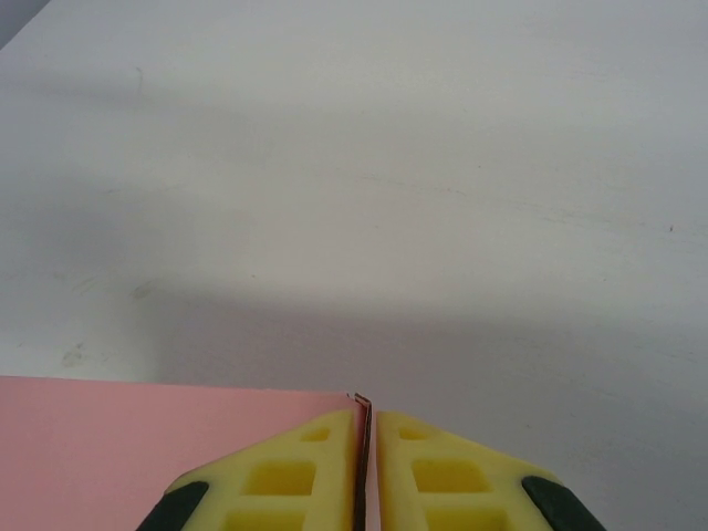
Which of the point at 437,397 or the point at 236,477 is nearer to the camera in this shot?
the point at 236,477

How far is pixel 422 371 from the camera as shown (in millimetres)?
194

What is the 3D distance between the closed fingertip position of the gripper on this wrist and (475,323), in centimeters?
11.8

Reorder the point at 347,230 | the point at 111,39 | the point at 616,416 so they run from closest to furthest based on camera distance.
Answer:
the point at 616,416
the point at 347,230
the point at 111,39

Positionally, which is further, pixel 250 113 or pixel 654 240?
pixel 250 113

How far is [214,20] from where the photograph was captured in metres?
0.386

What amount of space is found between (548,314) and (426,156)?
0.113 meters

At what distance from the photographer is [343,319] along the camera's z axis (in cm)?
21.5

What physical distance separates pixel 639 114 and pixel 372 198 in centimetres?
15.0

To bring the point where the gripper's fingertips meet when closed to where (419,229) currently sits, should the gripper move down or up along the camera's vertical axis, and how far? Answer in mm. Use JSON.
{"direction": "up", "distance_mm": 54}

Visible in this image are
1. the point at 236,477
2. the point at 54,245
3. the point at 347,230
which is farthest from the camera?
the point at 54,245

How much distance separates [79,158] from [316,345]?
0.869 ft

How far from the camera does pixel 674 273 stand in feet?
0.612

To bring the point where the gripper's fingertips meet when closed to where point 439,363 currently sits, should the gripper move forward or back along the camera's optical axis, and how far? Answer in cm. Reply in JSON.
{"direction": "forward", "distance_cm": 10.0}

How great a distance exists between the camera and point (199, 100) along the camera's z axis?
333 millimetres

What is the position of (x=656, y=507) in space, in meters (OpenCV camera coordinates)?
(0.106, 0.086, 0.151)

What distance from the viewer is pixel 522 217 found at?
0.714 feet

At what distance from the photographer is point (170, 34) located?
1.287ft

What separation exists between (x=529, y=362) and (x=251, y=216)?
0.174 m

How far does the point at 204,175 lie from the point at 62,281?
0.114 meters

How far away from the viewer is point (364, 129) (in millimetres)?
274

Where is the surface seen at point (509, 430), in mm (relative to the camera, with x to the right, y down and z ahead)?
(62, 67, 174)

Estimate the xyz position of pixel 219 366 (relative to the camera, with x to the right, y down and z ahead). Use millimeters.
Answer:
(-70, 52, 220)

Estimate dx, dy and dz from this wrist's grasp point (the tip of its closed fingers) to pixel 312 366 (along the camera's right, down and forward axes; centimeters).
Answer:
(-2.2, 1.3, 11.4)

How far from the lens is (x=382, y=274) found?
0.728ft

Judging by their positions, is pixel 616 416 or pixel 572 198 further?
pixel 572 198

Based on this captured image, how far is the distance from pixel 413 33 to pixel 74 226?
0.276 meters
